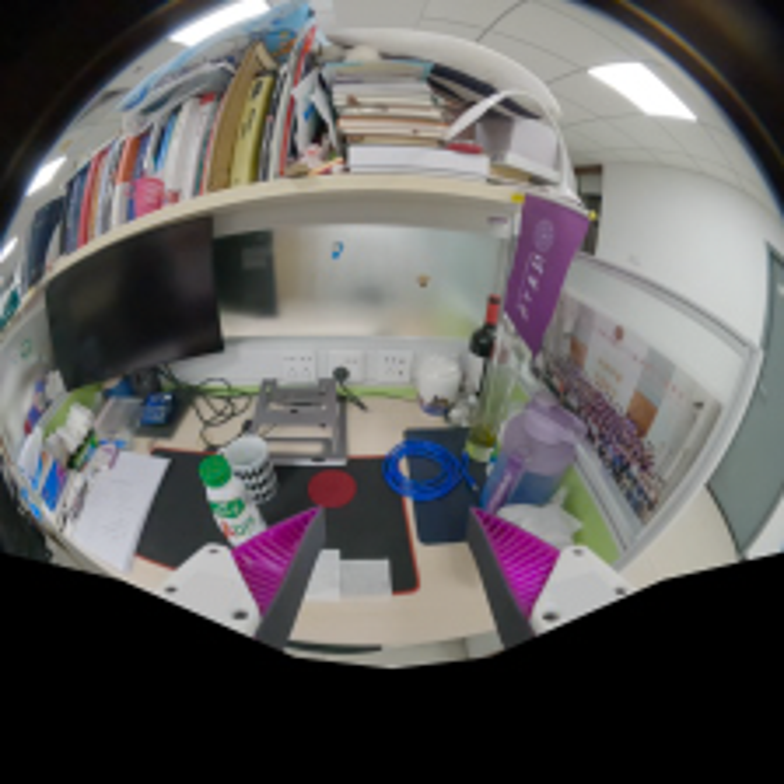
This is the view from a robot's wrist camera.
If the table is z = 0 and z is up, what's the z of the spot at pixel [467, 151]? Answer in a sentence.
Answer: The spot at pixel [467, 151] is 595 mm above the table.
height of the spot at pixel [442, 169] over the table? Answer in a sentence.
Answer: Measured up from the table, the spot at pixel [442, 169] is at 550 mm.
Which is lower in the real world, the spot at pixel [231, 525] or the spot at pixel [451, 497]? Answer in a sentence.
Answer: The one that's lower is the spot at pixel [451, 497].
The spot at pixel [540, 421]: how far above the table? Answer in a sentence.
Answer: Measured up from the table, the spot at pixel [540, 421] is at 224 mm.
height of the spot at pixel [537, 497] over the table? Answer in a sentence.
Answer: Relative to the table, the height of the spot at pixel [537, 497] is 110 mm.
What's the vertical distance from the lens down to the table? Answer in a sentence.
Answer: The lens's height over the table is 449 mm.
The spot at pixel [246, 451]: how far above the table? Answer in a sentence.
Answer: Measured up from the table, the spot at pixel [246, 451] is at 71 mm.
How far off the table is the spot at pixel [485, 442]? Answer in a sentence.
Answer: Measured up from the table, the spot at pixel [485, 442] is at 56 mm.
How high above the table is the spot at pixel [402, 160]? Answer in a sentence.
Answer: Measured up from the table, the spot at pixel [402, 160] is at 560 mm.
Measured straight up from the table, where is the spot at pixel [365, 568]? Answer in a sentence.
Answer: Relative to the table, the height of the spot at pixel [365, 568] is 0 mm.
